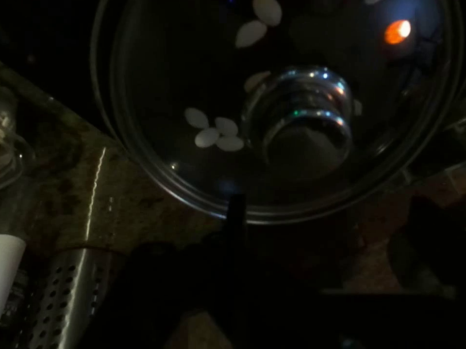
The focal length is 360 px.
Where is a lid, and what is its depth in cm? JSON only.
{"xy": [226, 131], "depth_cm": 24.7}
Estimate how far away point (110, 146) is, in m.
0.336
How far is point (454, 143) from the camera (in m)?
0.366
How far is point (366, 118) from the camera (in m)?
0.255
